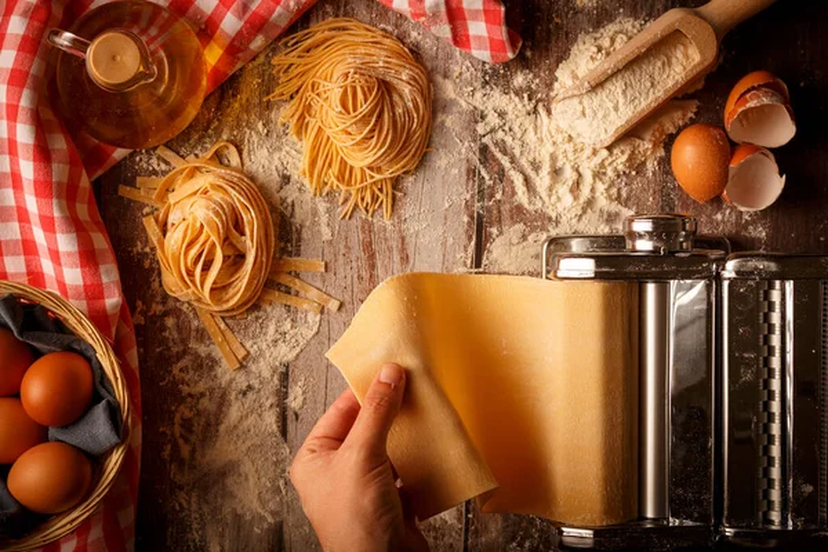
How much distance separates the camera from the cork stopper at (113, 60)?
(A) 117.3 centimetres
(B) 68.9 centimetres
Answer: (B) 68.9 centimetres
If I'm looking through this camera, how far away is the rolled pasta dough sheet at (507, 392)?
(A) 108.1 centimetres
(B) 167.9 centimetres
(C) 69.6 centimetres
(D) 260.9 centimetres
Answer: (C) 69.6 centimetres
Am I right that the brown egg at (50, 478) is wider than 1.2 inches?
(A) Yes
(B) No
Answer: (A) Yes
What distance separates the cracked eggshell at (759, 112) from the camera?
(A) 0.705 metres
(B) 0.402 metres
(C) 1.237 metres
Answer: (A) 0.705 metres
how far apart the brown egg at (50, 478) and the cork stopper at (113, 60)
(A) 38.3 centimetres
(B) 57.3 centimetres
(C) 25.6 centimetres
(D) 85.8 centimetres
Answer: (C) 25.6 centimetres
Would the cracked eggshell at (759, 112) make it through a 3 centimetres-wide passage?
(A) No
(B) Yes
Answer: (A) No
